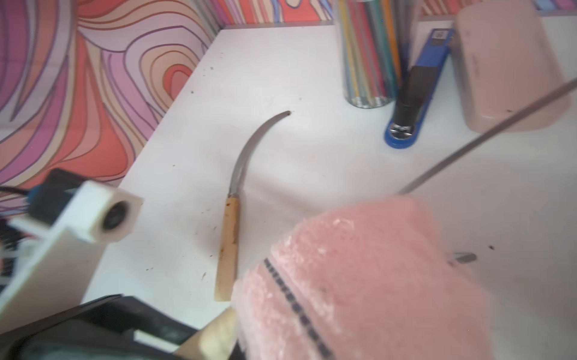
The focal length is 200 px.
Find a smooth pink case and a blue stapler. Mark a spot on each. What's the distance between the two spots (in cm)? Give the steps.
Smooth pink case: pixel (506, 62), depth ≈ 21.7 cm
Blue stapler: pixel (415, 93), depth ≈ 21.7 cm
Difference across the image ≈ 10.2 cm
Depth difference = 21.7 - 21.7 = 0.0 cm
Total distance = √(difference across the image² + depth difference²) = √(10.2² + 0.0²) = 10.2 cm
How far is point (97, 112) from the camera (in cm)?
45.3
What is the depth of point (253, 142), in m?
0.36
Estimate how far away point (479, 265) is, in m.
0.19
